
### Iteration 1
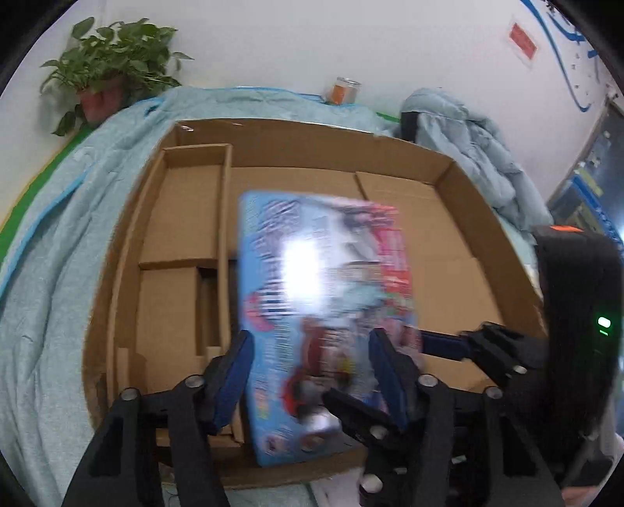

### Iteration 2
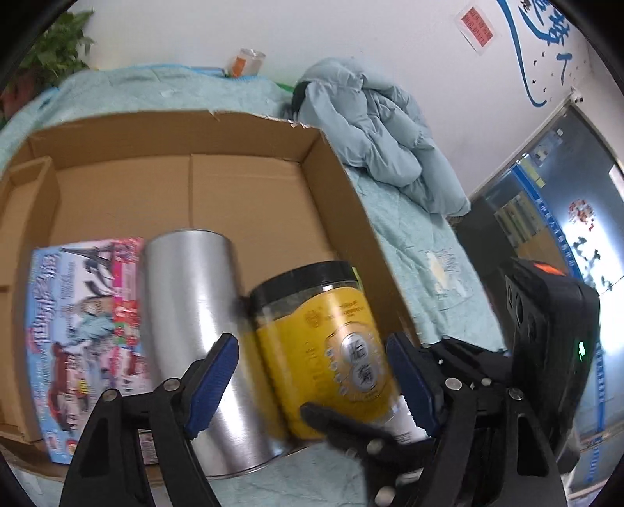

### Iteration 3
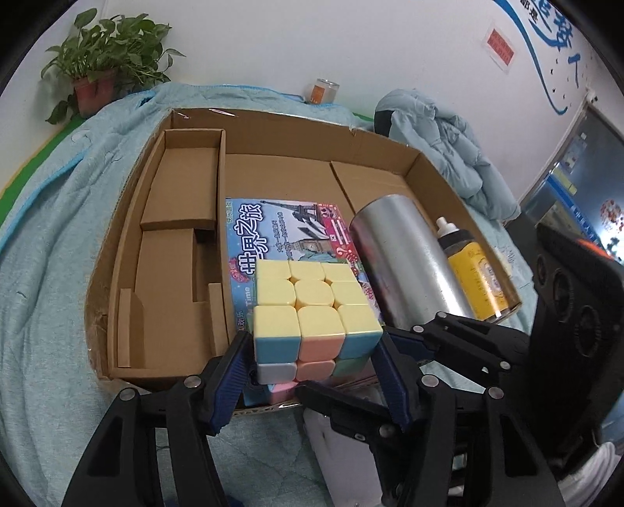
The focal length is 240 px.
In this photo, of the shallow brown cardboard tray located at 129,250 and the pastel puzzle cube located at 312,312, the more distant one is the shallow brown cardboard tray.
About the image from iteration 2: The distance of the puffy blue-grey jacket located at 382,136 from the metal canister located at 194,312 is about 45.9 cm.
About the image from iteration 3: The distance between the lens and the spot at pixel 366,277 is 22.6 cm.
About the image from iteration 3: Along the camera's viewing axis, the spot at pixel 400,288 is 19.7 cm out.
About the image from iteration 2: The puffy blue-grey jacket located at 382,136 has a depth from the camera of 41.2 cm.
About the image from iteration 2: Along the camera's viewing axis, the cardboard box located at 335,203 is 30.1 cm out.
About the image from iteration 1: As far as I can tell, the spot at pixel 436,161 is 33.8 cm from the camera.
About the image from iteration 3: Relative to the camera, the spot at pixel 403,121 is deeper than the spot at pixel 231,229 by 28.3 cm.
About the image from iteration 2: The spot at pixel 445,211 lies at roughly 51.3 cm from the camera.
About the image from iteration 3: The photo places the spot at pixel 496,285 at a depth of 21.1 cm.
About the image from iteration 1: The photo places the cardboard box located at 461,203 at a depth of 34.4 cm.
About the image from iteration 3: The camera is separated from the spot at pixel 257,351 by 9.3 cm.
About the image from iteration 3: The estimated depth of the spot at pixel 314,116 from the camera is 59.2 cm.
